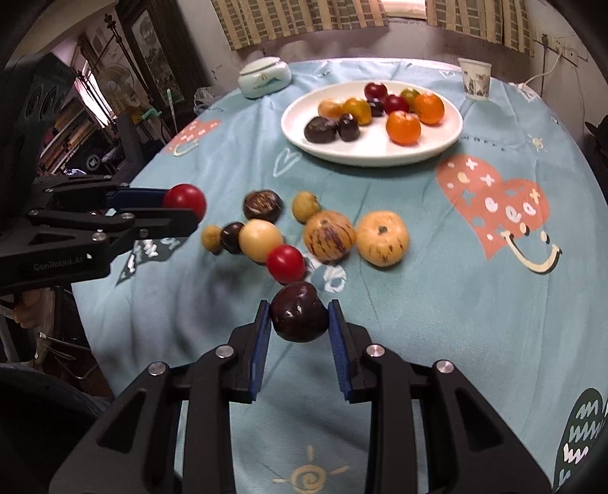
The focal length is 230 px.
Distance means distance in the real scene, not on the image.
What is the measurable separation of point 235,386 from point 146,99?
2345 millimetres

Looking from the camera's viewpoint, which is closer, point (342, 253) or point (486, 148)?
point (342, 253)

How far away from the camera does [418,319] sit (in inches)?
5.93

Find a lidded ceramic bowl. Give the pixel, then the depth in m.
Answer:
(265,77), 0.432 m

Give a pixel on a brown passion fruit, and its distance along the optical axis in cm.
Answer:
(262,205), 23.1 cm

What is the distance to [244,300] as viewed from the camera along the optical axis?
0.196 meters

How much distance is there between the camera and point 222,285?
8.30 inches

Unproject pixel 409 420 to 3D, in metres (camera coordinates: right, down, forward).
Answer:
(0.029, 0.045, 0.044)

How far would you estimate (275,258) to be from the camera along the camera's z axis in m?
0.185

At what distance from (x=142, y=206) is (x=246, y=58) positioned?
149.6cm

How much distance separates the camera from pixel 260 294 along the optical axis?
19.6 centimetres

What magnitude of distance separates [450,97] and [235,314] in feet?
1.612

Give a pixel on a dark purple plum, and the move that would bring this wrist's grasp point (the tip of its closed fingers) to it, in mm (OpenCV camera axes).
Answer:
[299, 317], offset (-2, -3, -20)

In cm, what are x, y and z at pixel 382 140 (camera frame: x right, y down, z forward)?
(10.4, -13.7, 26.1)

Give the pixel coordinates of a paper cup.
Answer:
(474,78)

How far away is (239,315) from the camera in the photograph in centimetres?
18.9

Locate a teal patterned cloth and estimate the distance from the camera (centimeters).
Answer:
[475,304], 14.0 centimeters

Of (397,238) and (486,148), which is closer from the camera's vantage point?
(397,238)

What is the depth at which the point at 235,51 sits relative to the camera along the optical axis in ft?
3.424

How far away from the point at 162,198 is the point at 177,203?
22mm

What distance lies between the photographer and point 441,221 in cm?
18.6

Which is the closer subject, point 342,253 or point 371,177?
point 342,253
